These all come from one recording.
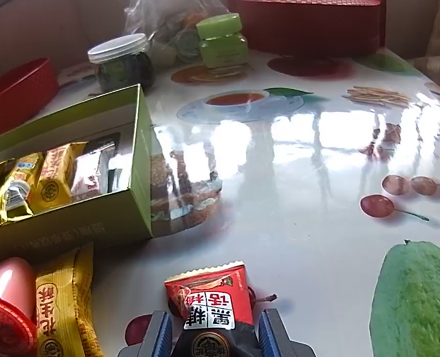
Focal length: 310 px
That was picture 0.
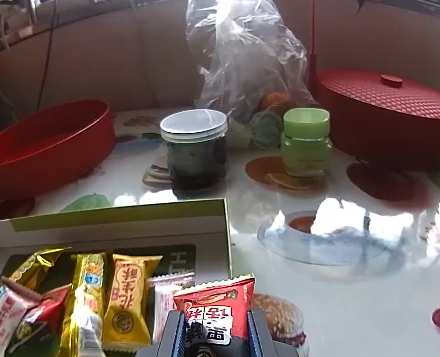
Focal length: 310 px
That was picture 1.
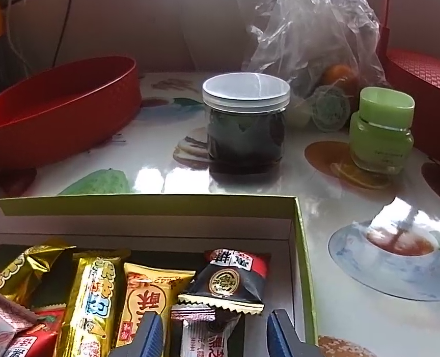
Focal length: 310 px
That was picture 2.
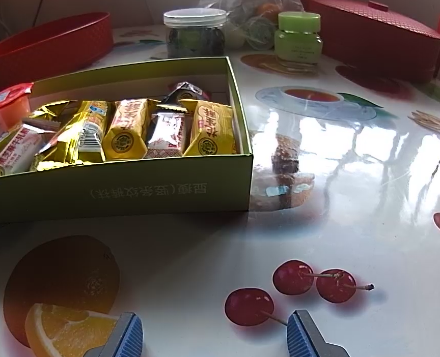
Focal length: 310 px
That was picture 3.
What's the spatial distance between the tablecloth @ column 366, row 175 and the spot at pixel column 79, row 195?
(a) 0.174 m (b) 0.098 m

a

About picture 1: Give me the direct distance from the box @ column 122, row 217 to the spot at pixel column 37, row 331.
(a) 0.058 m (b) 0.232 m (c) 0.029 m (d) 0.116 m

d

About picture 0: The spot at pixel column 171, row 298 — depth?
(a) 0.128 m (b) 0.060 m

a

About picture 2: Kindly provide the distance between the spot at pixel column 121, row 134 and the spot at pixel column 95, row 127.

0.031 m

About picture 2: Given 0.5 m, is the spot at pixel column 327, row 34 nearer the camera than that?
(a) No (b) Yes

b

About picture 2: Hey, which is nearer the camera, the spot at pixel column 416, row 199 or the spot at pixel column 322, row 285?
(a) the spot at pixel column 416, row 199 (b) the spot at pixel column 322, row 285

b

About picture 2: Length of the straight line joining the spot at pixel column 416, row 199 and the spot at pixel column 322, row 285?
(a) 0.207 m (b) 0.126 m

b

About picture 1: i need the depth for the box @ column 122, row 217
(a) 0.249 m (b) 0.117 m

a

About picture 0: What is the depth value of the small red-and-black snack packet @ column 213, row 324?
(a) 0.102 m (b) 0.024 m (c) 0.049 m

a

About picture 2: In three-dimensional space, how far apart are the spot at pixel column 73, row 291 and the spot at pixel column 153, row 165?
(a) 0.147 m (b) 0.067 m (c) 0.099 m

a

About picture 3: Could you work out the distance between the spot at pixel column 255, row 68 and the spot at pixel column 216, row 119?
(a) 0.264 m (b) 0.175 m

b

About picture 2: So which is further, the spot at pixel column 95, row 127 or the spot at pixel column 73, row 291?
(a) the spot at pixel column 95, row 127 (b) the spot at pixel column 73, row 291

a

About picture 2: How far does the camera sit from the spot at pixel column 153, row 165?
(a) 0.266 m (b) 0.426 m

a

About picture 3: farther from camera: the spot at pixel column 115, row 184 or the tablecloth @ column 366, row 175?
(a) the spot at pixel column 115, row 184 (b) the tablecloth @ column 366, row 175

b

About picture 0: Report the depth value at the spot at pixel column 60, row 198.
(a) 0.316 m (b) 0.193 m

b

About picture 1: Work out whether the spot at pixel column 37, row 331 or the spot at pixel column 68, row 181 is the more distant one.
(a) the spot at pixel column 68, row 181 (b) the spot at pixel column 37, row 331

a

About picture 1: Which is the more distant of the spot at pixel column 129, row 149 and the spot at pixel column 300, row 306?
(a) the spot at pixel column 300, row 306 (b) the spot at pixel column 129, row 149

b

